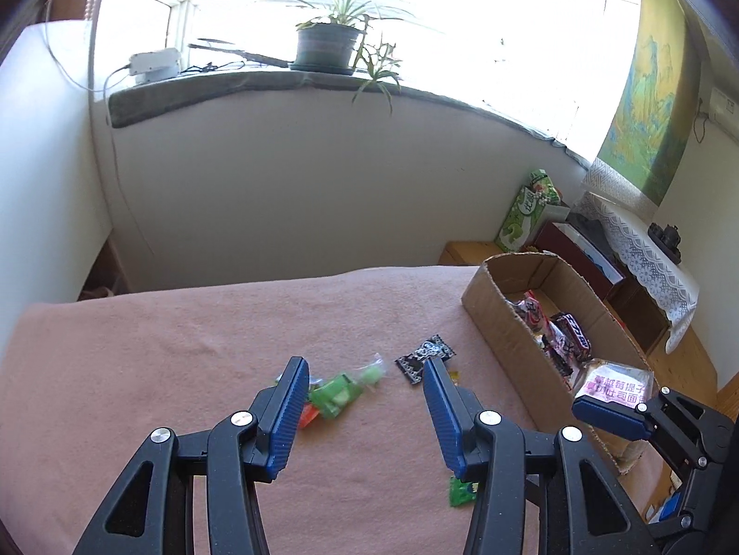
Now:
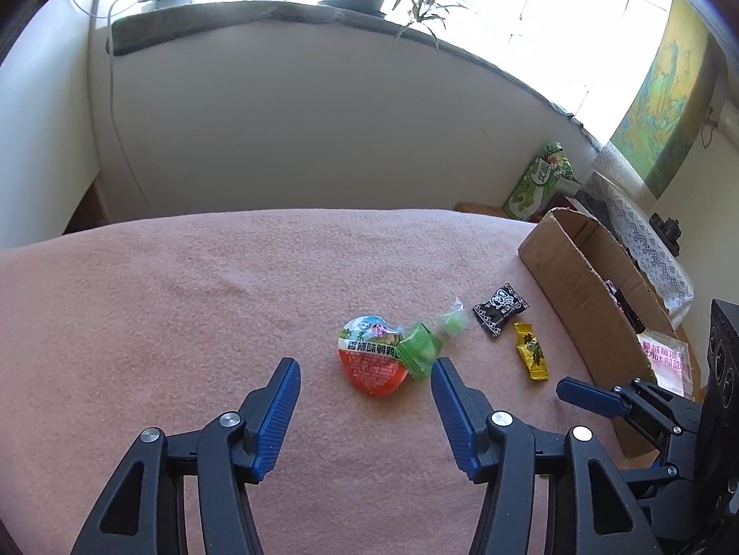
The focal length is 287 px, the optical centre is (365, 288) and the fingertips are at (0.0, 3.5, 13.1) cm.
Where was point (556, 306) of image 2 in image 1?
[495, 350]
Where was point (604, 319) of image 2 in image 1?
[532, 362]
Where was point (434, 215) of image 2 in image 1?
[378, 275]
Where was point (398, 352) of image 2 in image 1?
[311, 398]
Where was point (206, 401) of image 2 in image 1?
[185, 425]
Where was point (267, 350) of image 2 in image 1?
[227, 392]
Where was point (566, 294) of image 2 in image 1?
[500, 339]
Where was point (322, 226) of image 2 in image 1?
[276, 298]
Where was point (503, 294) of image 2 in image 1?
[428, 346]
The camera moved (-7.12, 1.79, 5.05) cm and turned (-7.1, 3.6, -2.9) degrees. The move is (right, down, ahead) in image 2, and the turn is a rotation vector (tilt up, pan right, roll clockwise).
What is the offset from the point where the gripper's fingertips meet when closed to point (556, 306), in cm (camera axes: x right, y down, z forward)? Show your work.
Match in image 1: (495, 350)
Lens distortion: too large to triangulate
Estimated depth ≈ 23.1 cm
Right of the camera ≈ 18.2 cm
Down from the camera ≈ 1.7 cm
From the fingertips = (right, down, depth) − fingertips = (18.2, 1.7, 23.1) − (0.0, 3.5, 13.1) = (18.2, -1.8, 10.0) cm
Between the fingers? no
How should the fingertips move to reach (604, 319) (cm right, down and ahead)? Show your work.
Match in image 1: (532, 362)
Lens distortion: too large to triangulate
Estimated depth ≈ 17.7 cm
Right of the camera ≈ 19.9 cm
Down from the camera ≈ 2.6 cm
From the fingertips = (right, down, depth) − fingertips = (19.9, 2.6, 17.7) − (0.0, 3.5, 13.1) = (19.9, -0.9, 4.6) cm
Between the fingers? no
